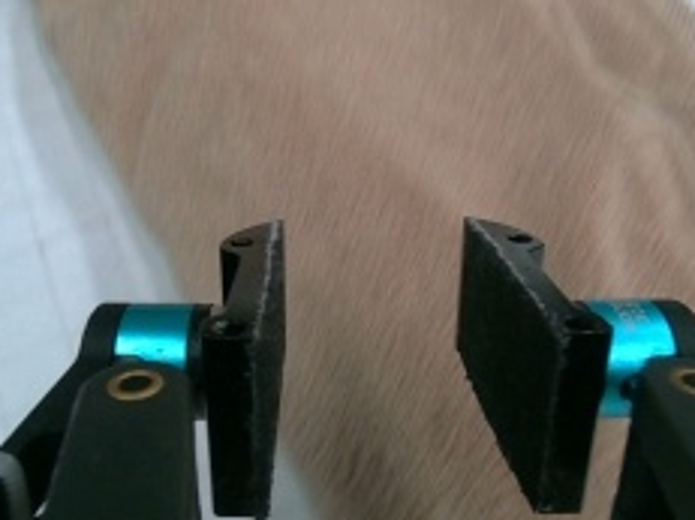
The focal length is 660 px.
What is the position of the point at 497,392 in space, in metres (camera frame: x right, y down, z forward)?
(0.022, 0.019, 0.096)

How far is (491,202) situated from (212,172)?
0.10 meters

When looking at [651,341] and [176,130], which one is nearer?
[651,341]

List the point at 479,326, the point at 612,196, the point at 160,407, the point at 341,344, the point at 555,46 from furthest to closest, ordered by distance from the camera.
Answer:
1. the point at 555,46
2. the point at 612,196
3. the point at 341,344
4. the point at 479,326
5. the point at 160,407

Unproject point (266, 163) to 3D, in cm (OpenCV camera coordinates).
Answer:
(-3.0, -3.6, 24.1)

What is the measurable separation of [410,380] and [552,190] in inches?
3.60

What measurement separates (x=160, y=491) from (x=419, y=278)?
16.8 centimetres

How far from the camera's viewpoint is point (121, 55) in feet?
0.89

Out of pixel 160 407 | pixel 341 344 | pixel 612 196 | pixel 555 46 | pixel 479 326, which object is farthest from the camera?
pixel 555 46

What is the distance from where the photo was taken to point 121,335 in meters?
0.08

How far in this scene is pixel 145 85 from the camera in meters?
0.26

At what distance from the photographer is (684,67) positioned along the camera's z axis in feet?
0.91

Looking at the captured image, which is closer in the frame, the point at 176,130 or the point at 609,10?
the point at 176,130

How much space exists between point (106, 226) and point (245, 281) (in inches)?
6.00

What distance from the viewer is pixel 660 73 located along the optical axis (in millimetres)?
275

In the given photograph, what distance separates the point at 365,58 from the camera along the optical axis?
27.4 centimetres

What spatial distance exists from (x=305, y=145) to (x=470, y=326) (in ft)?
0.48

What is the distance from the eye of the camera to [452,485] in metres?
0.18

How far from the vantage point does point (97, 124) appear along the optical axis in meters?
0.25

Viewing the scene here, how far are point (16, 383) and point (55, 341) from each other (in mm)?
17

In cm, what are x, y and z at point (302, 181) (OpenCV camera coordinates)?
(-1.7, -2.8, 23.7)

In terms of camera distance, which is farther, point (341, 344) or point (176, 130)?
point (176, 130)

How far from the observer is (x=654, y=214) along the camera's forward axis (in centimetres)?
23.5
